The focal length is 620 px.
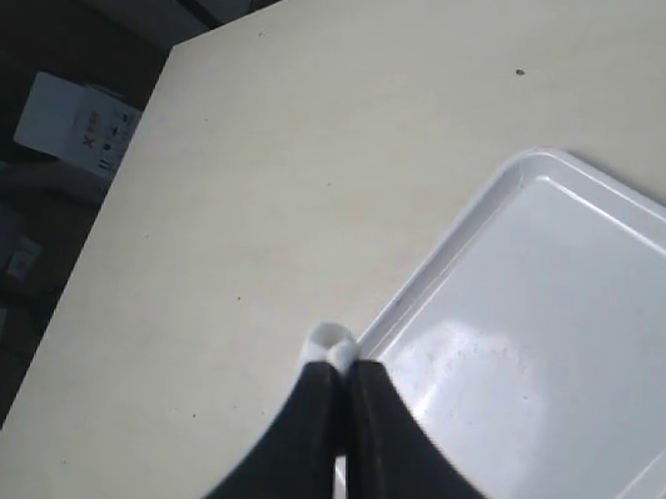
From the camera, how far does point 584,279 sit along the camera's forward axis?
32.6cm

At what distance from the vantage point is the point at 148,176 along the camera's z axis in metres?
0.828

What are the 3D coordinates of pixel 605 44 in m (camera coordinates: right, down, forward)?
(0.169, -0.127, 0.380)

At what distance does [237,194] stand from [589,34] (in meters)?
0.367

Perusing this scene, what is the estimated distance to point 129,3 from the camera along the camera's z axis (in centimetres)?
174.4

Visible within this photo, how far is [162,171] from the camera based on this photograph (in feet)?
2.627

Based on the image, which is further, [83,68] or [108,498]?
[83,68]

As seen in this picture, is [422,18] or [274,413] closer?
[274,413]

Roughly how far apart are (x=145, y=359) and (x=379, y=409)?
0.576m

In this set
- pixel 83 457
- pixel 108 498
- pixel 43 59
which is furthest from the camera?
pixel 43 59

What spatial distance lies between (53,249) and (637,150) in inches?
70.20

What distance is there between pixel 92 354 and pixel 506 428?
0.547 m

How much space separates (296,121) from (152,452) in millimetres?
334

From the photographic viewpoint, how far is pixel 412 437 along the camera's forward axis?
8.8 cm

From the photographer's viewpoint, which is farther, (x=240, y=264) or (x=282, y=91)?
(x=282, y=91)

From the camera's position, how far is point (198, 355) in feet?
1.855

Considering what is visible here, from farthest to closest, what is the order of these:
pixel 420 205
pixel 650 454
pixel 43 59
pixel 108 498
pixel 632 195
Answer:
pixel 43 59, pixel 108 498, pixel 420 205, pixel 632 195, pixel 650 454

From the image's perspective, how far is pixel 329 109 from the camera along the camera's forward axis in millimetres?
574

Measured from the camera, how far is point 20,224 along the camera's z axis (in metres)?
1.892

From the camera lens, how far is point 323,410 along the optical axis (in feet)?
0.311

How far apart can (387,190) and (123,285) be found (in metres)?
0.407

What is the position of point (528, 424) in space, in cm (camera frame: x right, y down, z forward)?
(10.1, 9.0, 31.8)

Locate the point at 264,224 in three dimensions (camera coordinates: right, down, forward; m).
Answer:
(-0.063, -0.023, 0.574)
